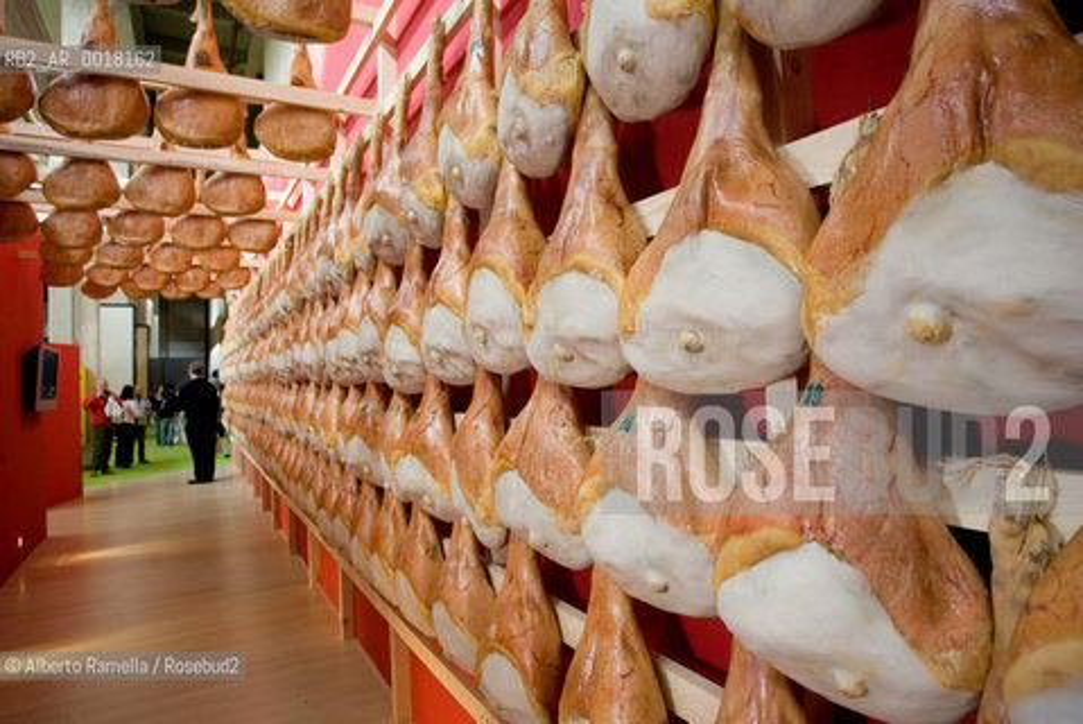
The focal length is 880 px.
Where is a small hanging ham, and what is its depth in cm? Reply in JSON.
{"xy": [724, 250], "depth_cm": 139.8}
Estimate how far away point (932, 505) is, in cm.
124.7
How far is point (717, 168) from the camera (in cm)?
146.1
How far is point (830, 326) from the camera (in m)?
1.208
